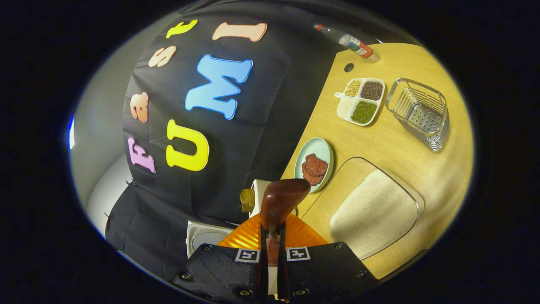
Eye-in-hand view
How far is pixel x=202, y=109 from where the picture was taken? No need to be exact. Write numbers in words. Fifty-nine centimetres
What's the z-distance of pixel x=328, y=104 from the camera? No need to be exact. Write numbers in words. Forty-seven centimetres
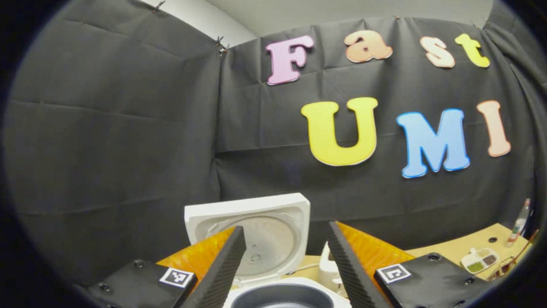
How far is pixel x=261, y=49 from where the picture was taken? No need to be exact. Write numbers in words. One hundred ten centimetres
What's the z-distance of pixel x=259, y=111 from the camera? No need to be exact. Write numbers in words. One hundred four centimetres
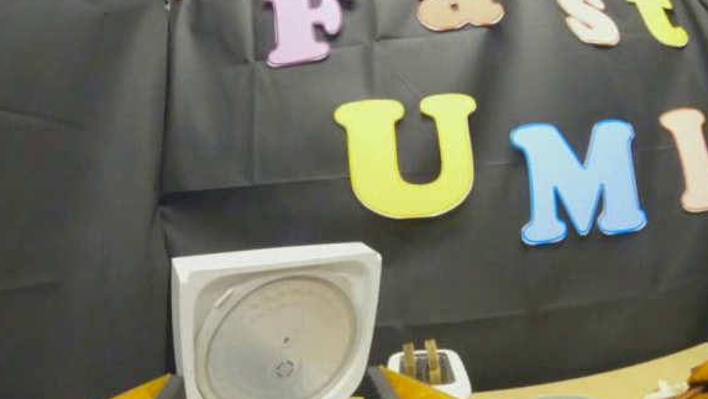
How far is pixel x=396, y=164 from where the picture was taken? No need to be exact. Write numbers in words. Ninety-eight centimetres
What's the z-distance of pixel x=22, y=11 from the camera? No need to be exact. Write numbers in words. Fifty-nine centimetres
